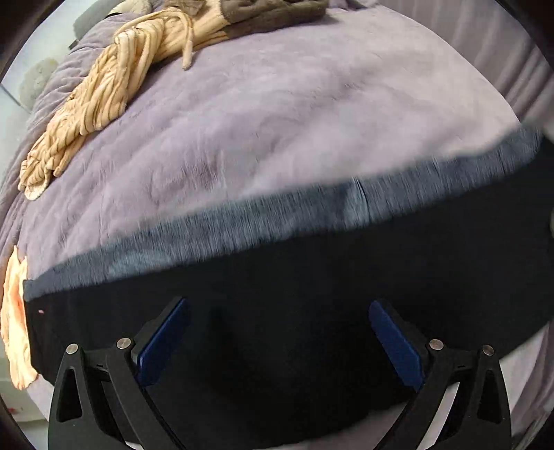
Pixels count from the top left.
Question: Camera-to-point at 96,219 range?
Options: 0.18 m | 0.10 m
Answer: 0.18 m

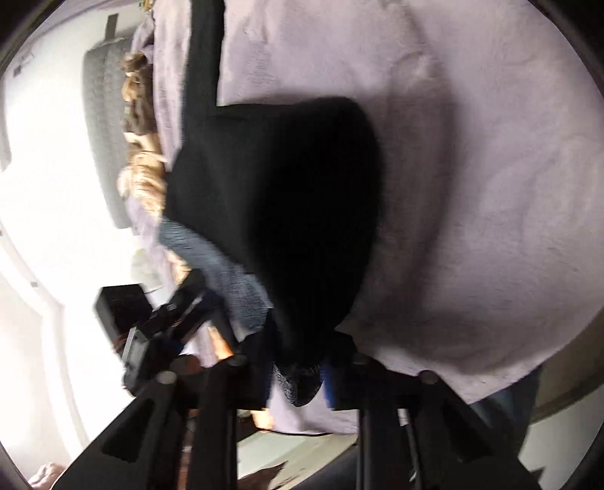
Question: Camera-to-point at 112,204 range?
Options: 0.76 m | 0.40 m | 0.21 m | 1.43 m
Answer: 1.43 m

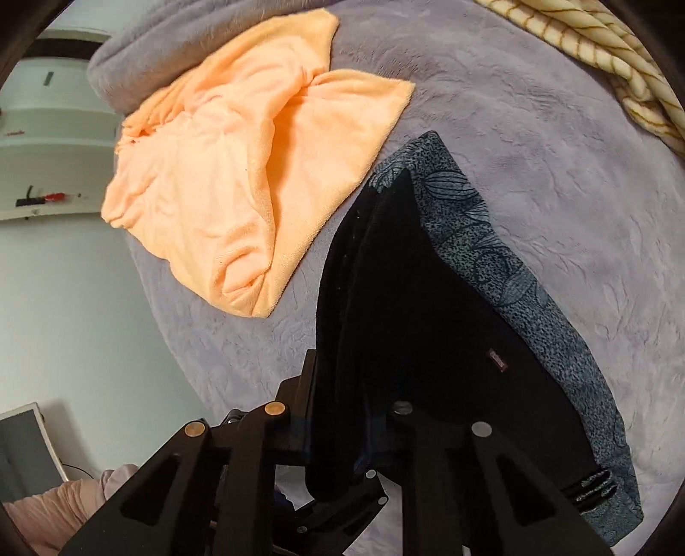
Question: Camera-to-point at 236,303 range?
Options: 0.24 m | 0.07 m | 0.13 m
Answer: 0.24 m

